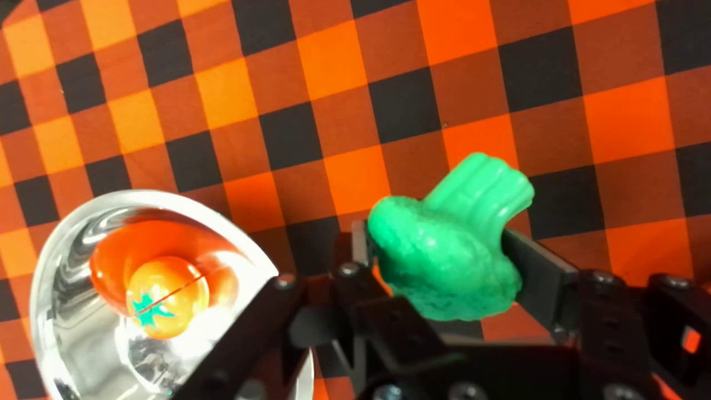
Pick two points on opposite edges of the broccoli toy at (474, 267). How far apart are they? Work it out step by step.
True size ≈ 4.8 cm
Endpoints: (435, 188), (497, 312)
Apparent size = sqrt((497 - 435)^2 + (312 - 188)^2) = 139 px
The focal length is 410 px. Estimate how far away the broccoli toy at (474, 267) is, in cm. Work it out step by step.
Distance = focal length * true size / apparent size = 410 * 4.8 / 139 = 14.2 cm
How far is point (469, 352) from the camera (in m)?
0.093
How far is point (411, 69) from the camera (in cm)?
25.5
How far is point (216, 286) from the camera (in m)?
0.320
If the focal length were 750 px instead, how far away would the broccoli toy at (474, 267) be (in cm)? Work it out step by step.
Distance = focal length * true size / apparent size = 750 * 4.8 / 139 = 25.9 cm
